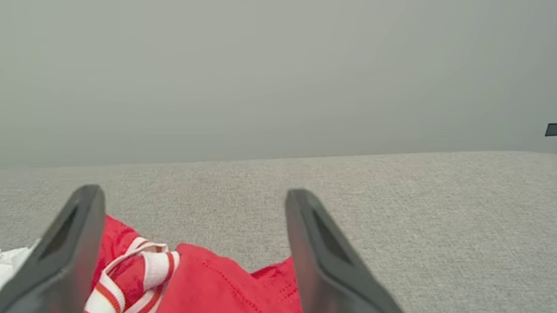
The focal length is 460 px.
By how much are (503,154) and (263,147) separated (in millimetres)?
324

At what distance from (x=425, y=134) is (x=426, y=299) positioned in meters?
0.467

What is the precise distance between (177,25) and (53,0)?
183 millimetres

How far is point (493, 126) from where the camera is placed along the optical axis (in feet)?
2.426

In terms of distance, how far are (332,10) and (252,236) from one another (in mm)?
395

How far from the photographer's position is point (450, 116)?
2.381 feet

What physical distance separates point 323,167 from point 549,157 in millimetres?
228

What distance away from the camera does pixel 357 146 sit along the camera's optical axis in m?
0.739

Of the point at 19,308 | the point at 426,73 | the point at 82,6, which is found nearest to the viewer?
the point at 19,308

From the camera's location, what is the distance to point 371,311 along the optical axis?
78 mm

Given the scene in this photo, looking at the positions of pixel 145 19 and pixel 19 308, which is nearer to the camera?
pixel 19 308

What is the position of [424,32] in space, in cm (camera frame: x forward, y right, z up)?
(66.3, 19.0, 16.6)

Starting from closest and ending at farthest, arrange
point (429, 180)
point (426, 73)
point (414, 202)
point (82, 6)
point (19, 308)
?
point (19, 308), point (414, 202), point (429, 180), point (82, 6), point (426, 73)

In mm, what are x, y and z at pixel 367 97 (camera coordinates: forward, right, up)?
(702, 123, 86)

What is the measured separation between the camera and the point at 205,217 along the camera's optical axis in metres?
0.372

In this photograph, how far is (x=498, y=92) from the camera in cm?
71.4

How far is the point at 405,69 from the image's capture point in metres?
0.687

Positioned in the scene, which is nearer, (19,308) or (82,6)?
(19,308)

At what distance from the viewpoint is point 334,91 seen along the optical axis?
0.695m

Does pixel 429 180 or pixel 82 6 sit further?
pixel 82 6

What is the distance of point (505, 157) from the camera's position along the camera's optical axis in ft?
1.667

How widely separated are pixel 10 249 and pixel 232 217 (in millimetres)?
179

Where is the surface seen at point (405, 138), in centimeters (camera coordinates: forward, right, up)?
(73.8, 18.4, 2.6)
